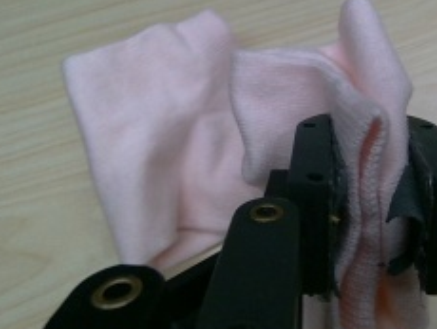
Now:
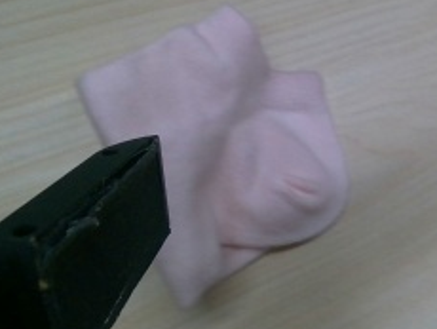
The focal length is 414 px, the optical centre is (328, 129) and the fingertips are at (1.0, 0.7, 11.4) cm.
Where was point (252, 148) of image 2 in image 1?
[219, 136]
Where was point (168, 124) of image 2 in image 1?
[135, 104]
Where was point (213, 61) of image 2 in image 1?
[187, 54]
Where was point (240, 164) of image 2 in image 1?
[205, 149]
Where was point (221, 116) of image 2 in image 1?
[189, 103]
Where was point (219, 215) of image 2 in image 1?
[180, 196]
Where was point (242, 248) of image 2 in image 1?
[202, 232]
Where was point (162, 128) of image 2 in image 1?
[129, 107]
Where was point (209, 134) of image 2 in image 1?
[176, 117]
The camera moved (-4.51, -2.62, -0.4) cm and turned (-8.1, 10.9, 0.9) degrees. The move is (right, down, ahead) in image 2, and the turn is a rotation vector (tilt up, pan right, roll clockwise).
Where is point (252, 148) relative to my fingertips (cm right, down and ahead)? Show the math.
Match in image 1: (219, 136)
Lens distortion: small
Without the rotation = (219, 136) rotated by (8.1, -10.9, -0.9) degrees = (127, 78)
Shift in x = 127 − 252 = -125 px
Pixels from centre = 127 − 328 = -201 px
Depth = (focal length × move right − pixels from centre × move ahead) / shift = (414 × (-4.51) − (-201) × (-0.4)) / (-125) = (-1867.14 − 80.4) / (-125) = -1947.54 / (-125) = 15.6 cm
Right of the camera = (x − centre x) × depth / focal length = (252 − 328) × 15.6 / 414 = -2.9 cm
Down from the camera = (y − centre y) × depth / focal length = (148 − 129) × 15.6 / 414 = 0.7 cm
From the fingertips = (right, down, depth) − fingertips = (-2.9, 0.7, 15.6) − (1.0, 0.7, 11.4) = (-3.9, 0.0, 4.2) cm
Between the fingers? no
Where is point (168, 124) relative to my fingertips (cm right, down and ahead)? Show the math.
Match in image 1: (135, 104)
Lens distortion: small
Without the rotation = (135, 104) rotated by (8.1, -10.9, -0.9) degrees = (22, 42)
Shift in x = 22 − 168 = -146 px
Pixels from centre = 22 − 328 = -306 px
Depth = (focal length × move right − pixels from centre × move ahead) / shift = (414 × (-4.51) − (-306) × (-0.4)) / (-146) = (-1867.14 − 122.4) / (-146) = -1989.54 / (-146) = 13.6 cm
Right of the camera = (x − centre x) × depth / focal length = (168 − 328) × 13.6 / 414 = -5.3 cm
Down from the camera = (y − centre y) × depth / focal length = (124 − 129) × 13.6 / 414 = -0.2 cm
From the fingertips = (right, down, depth) − fingertips = (-5.3, -0.2, 13.6) − (1.0, 0.7, 11.4) = (-6.3, -0.9, 2.2) cm
Between the fingers? no
